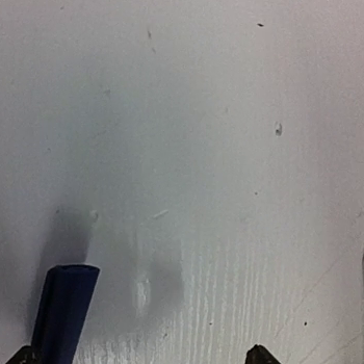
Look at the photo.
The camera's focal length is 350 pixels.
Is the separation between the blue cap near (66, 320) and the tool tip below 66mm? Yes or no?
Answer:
Yes.
